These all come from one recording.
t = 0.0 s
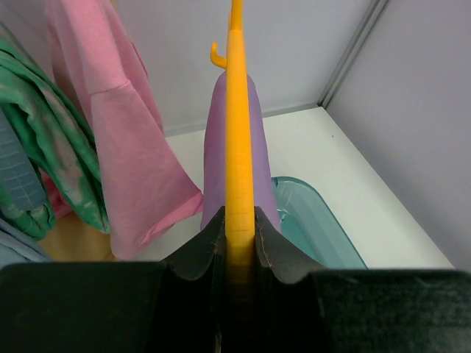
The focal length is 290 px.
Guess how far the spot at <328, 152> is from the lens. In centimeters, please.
81.7 cm from the camera.
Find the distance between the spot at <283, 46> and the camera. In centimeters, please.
Maybe 70.4 cm.
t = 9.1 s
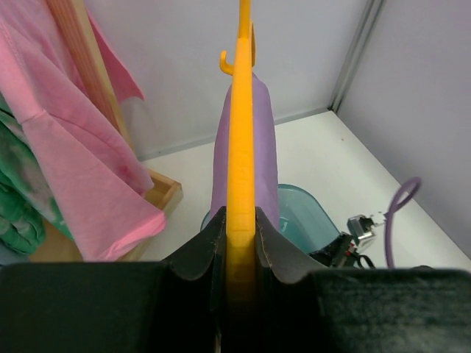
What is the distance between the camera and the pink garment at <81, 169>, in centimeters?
Depth: 22.8 cm.
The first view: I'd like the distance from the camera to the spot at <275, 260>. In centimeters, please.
The camera is 8.3 cm from the spot at <275, 260>.
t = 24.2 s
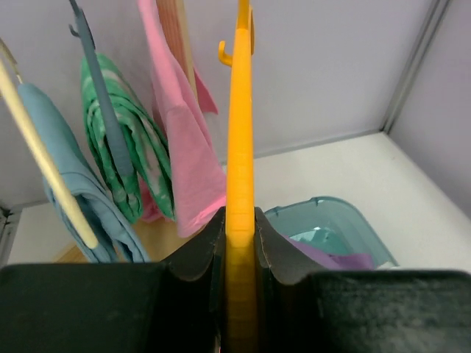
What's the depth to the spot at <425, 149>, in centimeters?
84.8 cm from the camera.
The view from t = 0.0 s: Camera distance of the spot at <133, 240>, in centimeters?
I'd estimate 28.8 cm.
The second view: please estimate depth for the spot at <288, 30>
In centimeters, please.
Looks like 66.8 cm.
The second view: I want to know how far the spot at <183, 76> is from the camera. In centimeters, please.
Roughly 64.4 cm.
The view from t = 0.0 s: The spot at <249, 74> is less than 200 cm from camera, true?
Yep.
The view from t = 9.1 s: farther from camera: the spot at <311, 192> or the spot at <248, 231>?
The spot at <311, 192>, by depth.
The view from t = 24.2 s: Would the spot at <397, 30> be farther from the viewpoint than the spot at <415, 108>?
Nope.
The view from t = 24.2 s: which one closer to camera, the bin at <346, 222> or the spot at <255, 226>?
That would be the spot at <255, 226>.
